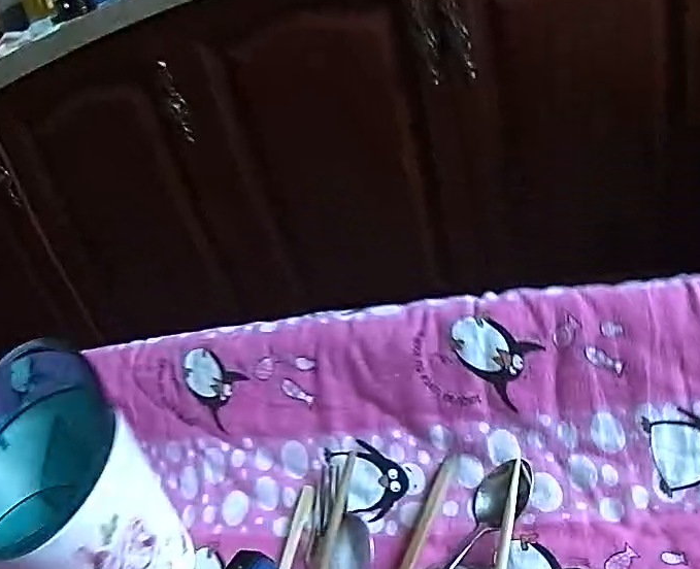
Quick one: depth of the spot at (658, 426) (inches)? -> 12.7
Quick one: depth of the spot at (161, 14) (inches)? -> 35.3
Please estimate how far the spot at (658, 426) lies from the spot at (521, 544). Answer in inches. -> 4.1
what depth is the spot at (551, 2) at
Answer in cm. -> 81.3
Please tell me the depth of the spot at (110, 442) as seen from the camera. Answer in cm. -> 30.3
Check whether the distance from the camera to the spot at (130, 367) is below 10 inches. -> No
